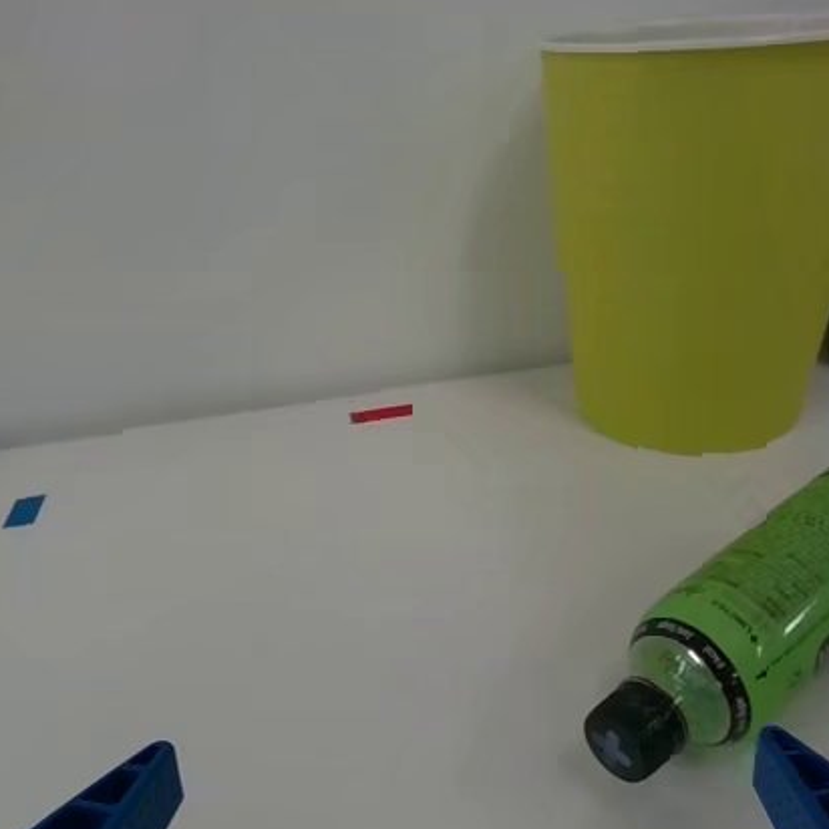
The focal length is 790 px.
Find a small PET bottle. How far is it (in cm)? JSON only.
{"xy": [801, 590], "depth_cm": 30.1}
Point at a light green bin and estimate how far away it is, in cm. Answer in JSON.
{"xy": [711, 248], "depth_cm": 42.1}
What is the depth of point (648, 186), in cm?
40.9
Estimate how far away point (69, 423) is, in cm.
59.6
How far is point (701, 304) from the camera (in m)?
0.442
